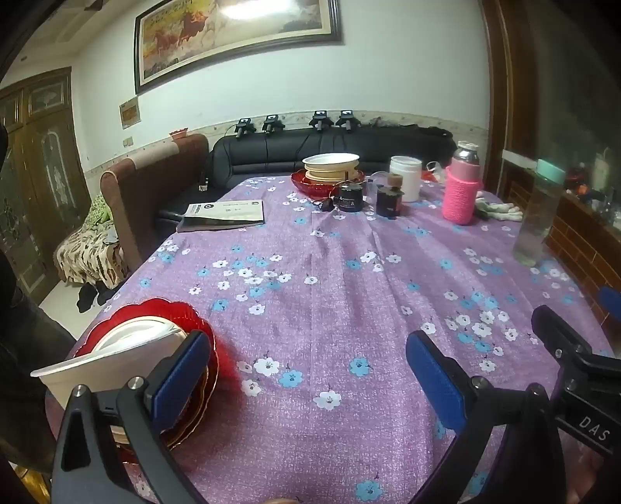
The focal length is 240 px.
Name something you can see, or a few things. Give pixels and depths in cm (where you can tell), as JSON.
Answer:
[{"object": "desk", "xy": [349, 271], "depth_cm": 35.7}, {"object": "red plate", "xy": [155, 310], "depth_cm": 23.9}, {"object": "white plate", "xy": [136, 330]}, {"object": "white bowl", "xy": [97, 372]}]

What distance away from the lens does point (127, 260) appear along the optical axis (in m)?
1.218

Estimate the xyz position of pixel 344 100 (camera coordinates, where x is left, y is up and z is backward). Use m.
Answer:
(-0.262, 1.176, -1.447)

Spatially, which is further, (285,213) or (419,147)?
(419,147)

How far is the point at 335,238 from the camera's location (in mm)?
436

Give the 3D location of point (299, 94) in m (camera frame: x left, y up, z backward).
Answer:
(0.060, 1.238, -1.453)

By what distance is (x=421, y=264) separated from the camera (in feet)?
1.196

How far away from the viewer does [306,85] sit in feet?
4.632

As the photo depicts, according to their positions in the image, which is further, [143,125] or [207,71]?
[143,125]

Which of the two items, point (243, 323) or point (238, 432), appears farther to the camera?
point (243, 323)

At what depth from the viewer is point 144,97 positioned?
1.469m

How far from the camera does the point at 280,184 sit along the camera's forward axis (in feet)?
2.385

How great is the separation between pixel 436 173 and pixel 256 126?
133.7 centimetres

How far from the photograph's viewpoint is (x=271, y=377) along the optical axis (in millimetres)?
224

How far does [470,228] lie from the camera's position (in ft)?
1.493

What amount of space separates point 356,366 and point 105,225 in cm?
226.9

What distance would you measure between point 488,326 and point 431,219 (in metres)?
0.308

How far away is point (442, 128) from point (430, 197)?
1347 millimetres
